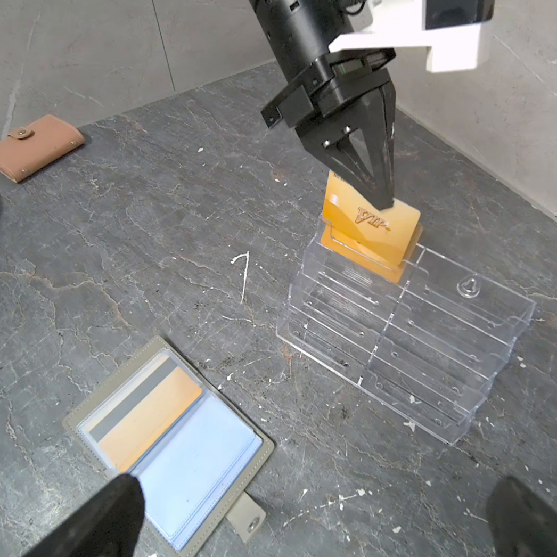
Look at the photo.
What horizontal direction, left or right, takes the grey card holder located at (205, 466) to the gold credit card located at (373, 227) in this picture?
right
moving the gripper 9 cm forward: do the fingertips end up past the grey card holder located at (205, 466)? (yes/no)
No
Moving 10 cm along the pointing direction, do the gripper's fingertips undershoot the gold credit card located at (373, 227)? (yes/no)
Yes
